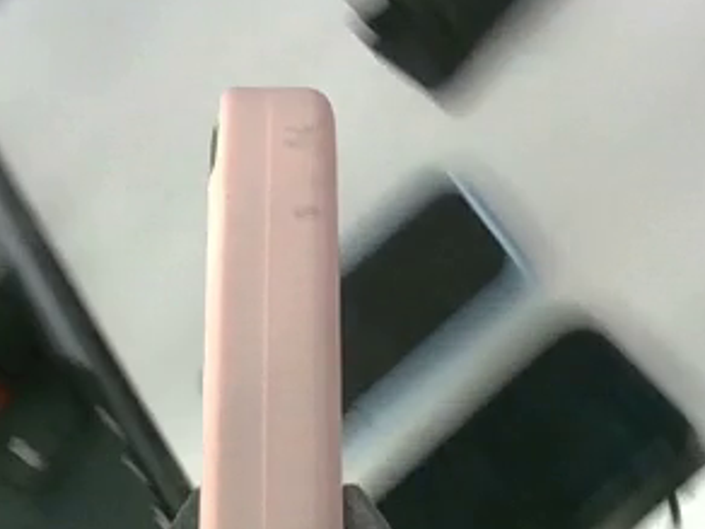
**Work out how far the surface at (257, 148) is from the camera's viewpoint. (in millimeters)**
105

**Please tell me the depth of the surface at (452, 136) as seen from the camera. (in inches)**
18.3

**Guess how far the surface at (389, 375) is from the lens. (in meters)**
0.424

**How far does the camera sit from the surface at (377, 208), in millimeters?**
472

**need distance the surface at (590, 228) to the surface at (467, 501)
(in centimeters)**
11.6

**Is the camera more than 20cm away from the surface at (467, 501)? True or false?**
true

